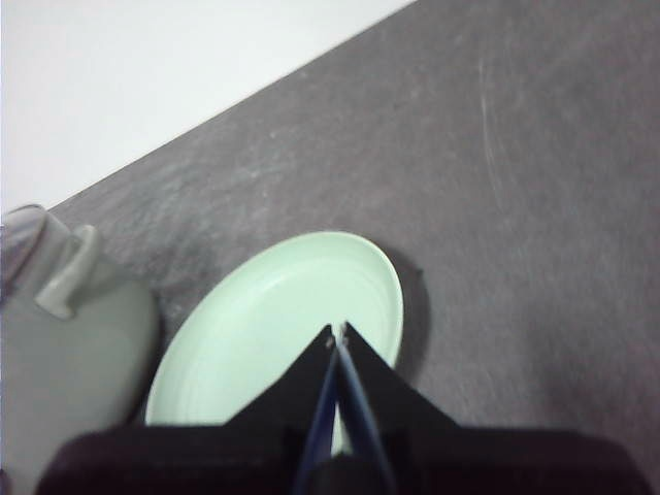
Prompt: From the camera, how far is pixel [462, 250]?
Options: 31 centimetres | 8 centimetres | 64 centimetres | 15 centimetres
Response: 31 centimetres

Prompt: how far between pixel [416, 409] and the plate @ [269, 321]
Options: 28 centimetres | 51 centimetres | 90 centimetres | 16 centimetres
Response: 28 centimetres

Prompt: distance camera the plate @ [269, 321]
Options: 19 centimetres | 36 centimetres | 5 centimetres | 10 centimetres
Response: 36 centimetres

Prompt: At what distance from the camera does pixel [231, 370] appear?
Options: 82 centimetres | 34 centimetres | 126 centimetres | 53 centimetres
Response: 34 centimetres

